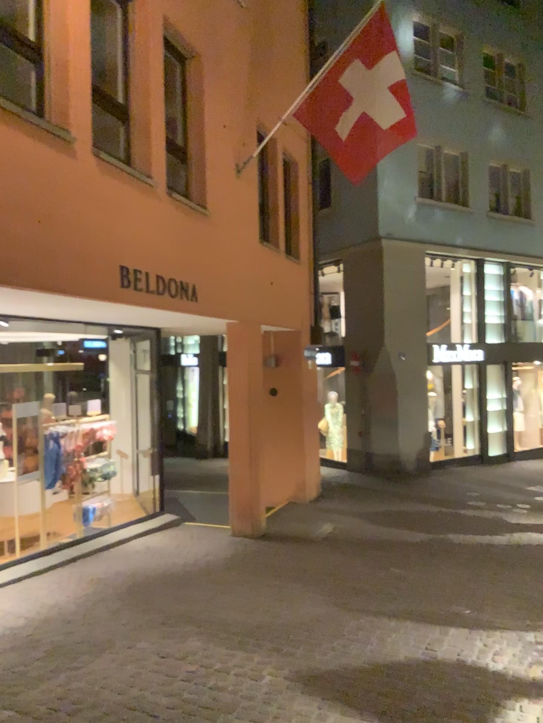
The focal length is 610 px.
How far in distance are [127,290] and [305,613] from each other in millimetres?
2760

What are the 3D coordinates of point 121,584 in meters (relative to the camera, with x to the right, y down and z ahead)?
(-1.22, 1.90, 4.98)

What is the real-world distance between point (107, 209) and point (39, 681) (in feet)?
10.3

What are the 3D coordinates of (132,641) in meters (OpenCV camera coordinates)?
(-0.89, 1.86, 3.91)

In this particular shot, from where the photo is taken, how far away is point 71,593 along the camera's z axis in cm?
478

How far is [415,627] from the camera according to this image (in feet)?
14.0

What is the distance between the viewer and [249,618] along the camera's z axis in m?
4.34

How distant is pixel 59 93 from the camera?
13.6ft

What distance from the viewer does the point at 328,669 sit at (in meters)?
3.64

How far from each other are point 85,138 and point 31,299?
1239 mm

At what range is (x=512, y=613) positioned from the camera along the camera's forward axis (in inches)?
179

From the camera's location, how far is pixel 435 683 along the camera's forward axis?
11.5ft

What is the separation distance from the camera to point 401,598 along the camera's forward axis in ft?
15.7

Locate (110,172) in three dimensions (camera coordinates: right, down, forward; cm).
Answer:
(-122, -138, 462)

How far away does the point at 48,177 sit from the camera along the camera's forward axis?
393 cm
